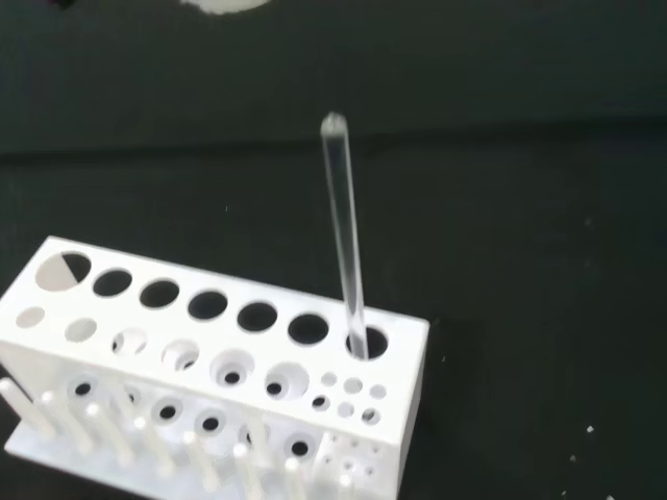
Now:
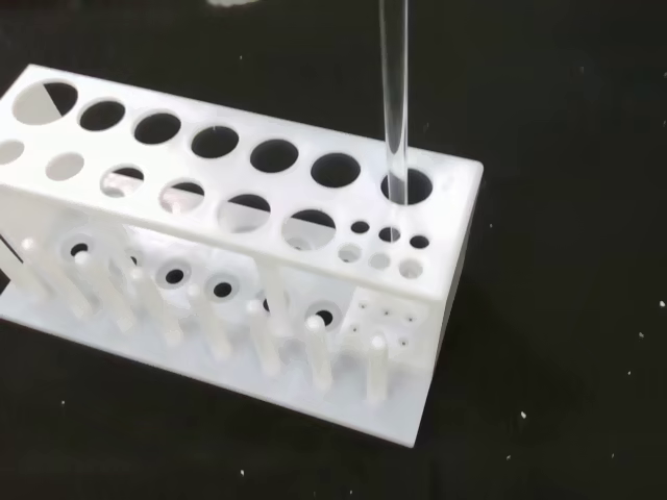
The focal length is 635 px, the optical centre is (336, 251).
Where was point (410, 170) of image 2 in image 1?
[368, 329]
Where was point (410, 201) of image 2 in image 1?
[369, 356]
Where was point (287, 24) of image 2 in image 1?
[266, 177]
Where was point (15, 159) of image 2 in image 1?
[36, 324]
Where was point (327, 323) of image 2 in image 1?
[303, 454]
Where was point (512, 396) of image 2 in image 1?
out of view
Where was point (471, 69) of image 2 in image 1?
[423, 217]
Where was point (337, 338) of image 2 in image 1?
[311, 469]
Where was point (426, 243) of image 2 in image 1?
[384, 393]
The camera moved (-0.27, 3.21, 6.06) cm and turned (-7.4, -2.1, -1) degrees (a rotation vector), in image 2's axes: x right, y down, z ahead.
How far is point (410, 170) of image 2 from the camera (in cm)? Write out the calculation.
Match in image 1: (368, 329)
Lens distortion: small
With the camera's turn undone = (368, 329) rotated by (7.4, 2.1, 1) degrees = (390, 247)
Disparity in y = 247 - 170 = 77 px
Pixels from centre = 247 - 251 = -4 px
Depth = (focal length × move down - pixels from centre × move ahead) / disparity = (635 × 3.21 - (-4) × 6.06) / 77 = (2038.35 - (-24.24)) / 77 = 2062.59 / 77 = 26.8 cm
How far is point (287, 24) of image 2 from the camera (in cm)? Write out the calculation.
Match in image 1: (266, 177)
Lens distortion: small
With the camera's turn undone = (266, 177) rotated by (7.4, 2.1, 1) degrees = (290, 91)
Disparity in y = 91 - 24 = 67 px
Pixels from centre = 91 - 251 = -160 px
Depth = (focal length × move down - pixels from centre × move ahead) / disparity = (635 × 3.21 - (-160) × 6.06) / 67 = (2038.35 - (-969.6)) / 67 = 3007.95 / 67 = 44.9 cm
